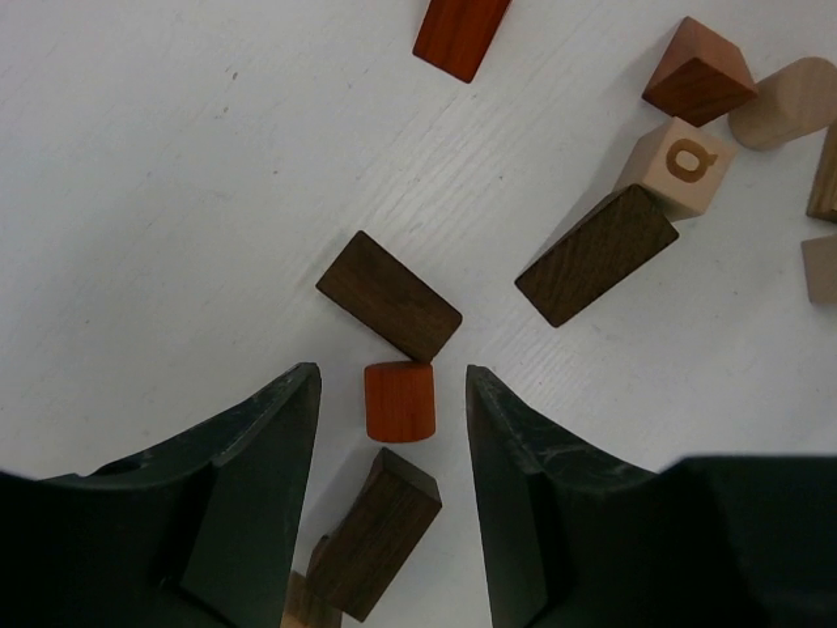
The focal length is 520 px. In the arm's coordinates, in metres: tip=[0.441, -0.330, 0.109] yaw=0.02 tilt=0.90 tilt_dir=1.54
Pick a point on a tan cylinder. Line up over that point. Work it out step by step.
Tan cylinder: at (794, 105)
Spot straight below the gripper: (388, 360)
Gap right in the image ~ 0.164 m
Gap up in the image ~ 0.104 m
Image right, in the arm's axes = (cos(yaw), sin(yaw)) = (cos(0.02), sin(0.02)) = (1.000, 0.020)
Image up, in the arm's axes = (-sin(yaw), cos(yaw)) = (-0.020, 1.000)
Move = gap right * image right + gap up * image up = 0.164 * (1.000, 0.020) + 0.104 * (-0.020, 1.000) = (0.162, 0.107) m
Goal = tip + move = (0.441, -0.330) + (0.162, 0.107) = (0.603, -0.223) m
Length of the move = sqrt(0.162**2 + 0.107**2) = 0.194 m
Already lined up (within 0.02 m)? 0.194 >= 0.02, so no
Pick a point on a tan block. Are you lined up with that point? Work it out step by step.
Tan block: at (678, 162)
Spot straight below the gripper: (388, 360)
Gap right in the image ~ 0.117 m
Gap up in the image ~ 0.081 m
Image right, in the arm's axes = (cos(yaw), sin(yaw)) = (cos(0.02), sin(0.02)) = (1.000, 0.020)
Image up, in the arm's axes = (-sin(yaw), cos(yaw)) = (-0.020, 1.000)
Move = gap right * image right + gap up * image up = 0.117 * (1.000, 0.020) + 0.081 * (-0.020, 1.000) = (0.115, 0.083) m
Goal = tip + move = (0.441, -0.330) + (0.115, 0.083) = (0.556, -0.247) m
Length of the move = sqrt(0.115**2 + 0.083**2) = 0.142 m
Lined up (within 0.02 m)? 0.142 >= 0.02, so no
